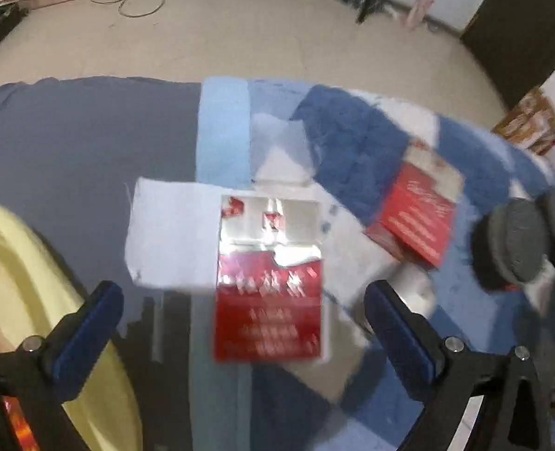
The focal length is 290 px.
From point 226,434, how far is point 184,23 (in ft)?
4.276

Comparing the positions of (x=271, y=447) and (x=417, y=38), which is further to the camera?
(x=417, y=38)

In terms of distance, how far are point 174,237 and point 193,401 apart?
0.104 metres

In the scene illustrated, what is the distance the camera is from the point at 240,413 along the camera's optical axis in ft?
0.480

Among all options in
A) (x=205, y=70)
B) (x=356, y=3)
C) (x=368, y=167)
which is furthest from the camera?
(x=356, y=3)

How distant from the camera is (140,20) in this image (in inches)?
35.25

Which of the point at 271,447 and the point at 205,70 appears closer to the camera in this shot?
the point at 271,447

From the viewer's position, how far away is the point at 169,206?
0.174 m

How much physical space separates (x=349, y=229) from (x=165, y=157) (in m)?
0.135

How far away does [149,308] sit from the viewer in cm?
15.6

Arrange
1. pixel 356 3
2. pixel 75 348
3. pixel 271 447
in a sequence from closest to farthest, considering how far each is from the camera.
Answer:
pixel 75 348 < pixel 271 447 < pixel 356 3

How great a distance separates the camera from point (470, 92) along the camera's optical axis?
133.4 centimetres

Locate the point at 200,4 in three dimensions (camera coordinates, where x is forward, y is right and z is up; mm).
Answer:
(1007, -325, 1027)

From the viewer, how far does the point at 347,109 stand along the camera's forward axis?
21.2cm

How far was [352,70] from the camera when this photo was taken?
3.481ft

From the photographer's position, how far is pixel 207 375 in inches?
5.97

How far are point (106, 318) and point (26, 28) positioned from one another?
5.565 ft

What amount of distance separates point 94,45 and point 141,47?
0.217m

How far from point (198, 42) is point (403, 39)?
121.6cm

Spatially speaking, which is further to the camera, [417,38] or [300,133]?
[417,38]

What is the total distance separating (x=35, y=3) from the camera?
760mm

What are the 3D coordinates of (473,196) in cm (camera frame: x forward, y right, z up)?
(22.8, 19.0, 2.4)

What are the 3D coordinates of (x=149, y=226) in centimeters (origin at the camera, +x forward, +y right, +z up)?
(16.8, -8.1, -0.2)
